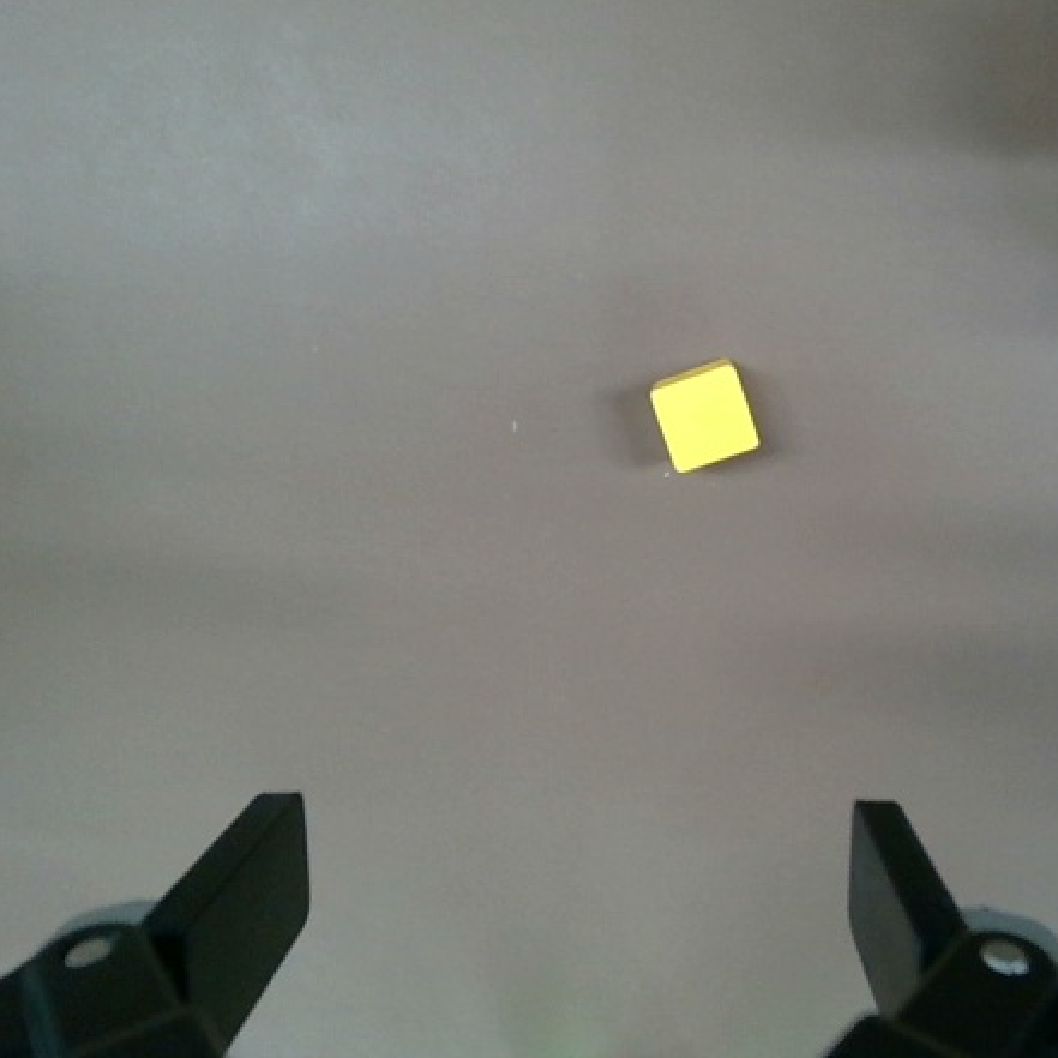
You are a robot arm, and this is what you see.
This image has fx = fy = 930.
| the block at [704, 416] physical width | 2.0 inches. |
